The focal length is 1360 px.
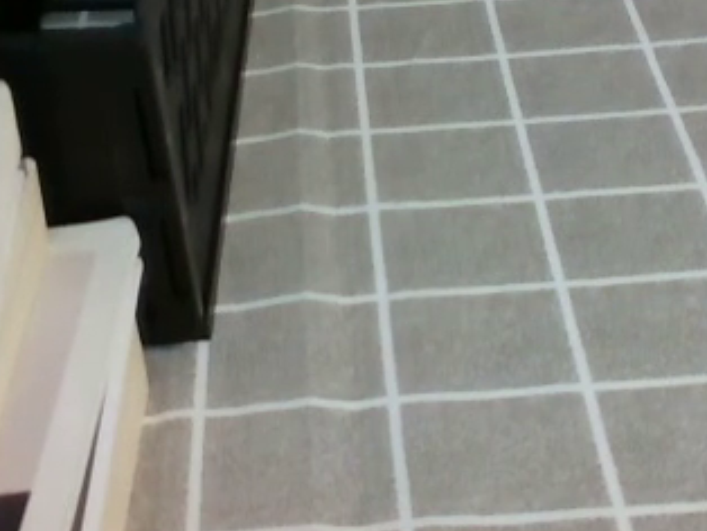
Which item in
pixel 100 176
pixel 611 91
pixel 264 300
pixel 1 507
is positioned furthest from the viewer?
pixel 611 91

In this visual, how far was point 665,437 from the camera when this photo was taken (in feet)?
1.121

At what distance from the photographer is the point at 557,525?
321 millimetres

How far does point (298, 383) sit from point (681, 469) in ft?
0.325

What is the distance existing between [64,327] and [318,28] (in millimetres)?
218

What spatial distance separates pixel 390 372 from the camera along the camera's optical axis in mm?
360

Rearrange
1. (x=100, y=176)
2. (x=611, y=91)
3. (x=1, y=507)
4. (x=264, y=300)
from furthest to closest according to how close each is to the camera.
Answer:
(x=611, y=91)
(x=264, y=300)
(x=100, y=176)
(x=1, y=507)

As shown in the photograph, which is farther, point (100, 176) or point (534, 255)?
point (534, 255)

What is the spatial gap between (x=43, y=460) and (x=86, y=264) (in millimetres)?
61

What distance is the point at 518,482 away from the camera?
1.088 feet

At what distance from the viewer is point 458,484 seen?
0.331 m

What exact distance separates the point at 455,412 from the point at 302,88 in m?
0.155

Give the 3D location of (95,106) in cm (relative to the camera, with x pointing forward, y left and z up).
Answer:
(31.2, 5.9, 3.6)

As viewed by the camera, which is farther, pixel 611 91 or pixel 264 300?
pixel 611 91

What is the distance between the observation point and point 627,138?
0.438 m

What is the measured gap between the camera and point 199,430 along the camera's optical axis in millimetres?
345

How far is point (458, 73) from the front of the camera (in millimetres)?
466

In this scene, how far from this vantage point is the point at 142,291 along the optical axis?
1.154ft

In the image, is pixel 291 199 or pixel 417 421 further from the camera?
pixel 291 199

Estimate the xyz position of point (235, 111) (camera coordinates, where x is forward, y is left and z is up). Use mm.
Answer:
(447, 39, 51)

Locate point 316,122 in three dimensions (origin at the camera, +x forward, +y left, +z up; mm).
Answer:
(446, 12, 47)

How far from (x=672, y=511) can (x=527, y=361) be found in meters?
0.058
